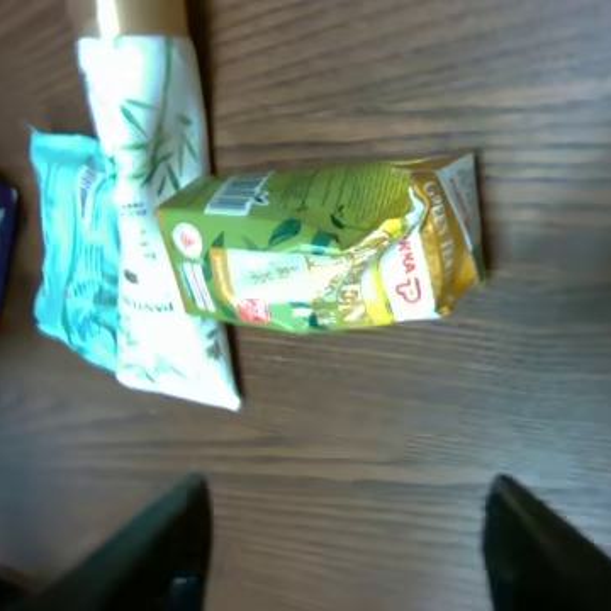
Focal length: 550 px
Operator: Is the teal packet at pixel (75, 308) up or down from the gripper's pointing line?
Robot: The gripper should go down.
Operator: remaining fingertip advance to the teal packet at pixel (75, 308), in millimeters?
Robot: Around 203 millimeters forward.
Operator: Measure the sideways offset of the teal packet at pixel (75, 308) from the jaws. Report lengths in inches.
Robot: Around 5.9 inches left.
